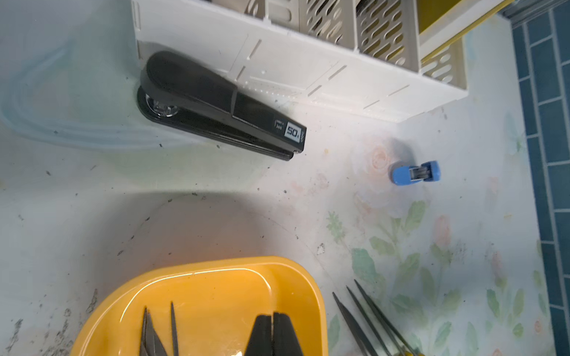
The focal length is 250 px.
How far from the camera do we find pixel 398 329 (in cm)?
32.6

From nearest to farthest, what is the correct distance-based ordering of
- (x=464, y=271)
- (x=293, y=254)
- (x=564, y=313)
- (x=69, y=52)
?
1. (x=69, y=52)
2. (x=293, y=254)
3. (x=464, y=271)
4. (x=564, y=313)

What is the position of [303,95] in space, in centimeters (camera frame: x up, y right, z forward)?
(8.3, 1.9, 26.9)

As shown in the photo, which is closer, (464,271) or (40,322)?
(40,322)

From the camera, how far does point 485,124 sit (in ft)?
1.60

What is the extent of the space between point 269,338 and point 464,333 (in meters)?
0.45

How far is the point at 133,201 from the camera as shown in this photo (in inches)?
7.79

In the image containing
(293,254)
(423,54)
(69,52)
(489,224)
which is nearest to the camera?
(69,52)

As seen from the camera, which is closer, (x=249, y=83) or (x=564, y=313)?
(x=249, y=83)

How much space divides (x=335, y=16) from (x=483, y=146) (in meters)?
0.41

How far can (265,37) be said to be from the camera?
7.06 inches

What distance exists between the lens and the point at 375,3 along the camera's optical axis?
301 millimetres

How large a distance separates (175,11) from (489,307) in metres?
0.58

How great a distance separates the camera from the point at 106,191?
0.19m

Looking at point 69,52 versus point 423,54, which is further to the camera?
point 423,54

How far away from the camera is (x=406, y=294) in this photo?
0.34 metres

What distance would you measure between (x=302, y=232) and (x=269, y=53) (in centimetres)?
17.0

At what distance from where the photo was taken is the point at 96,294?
0.18 meters

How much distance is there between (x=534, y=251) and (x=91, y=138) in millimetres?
766

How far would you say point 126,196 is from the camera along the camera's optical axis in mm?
196

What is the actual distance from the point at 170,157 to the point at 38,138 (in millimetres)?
92

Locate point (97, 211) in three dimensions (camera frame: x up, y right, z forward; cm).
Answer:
(-2.5, -14.7, 18.6)

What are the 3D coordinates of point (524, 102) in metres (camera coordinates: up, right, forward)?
(0.164, 0.549, 0.600)
